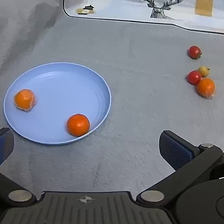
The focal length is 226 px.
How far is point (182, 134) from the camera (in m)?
0.360
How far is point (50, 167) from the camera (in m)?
0.327
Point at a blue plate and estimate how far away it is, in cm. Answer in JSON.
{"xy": [59, 75], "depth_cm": 46.3}
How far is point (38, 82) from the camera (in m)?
0.449
